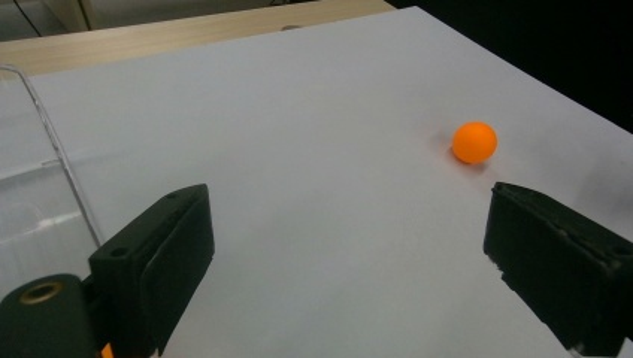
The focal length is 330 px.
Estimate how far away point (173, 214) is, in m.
0.073
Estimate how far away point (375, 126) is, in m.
0.332
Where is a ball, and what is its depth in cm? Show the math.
Location: (474, 140)
Edge pixels: (474, 121), (474, 164)
Apparent span = 164 - 121 = 43 px
Physical span ≈ 4.1 cm
Distance from the camera = focal length × physical span / apparent span = 330 × 4.1 / 43 = 31.5 cm
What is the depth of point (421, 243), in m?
0.251
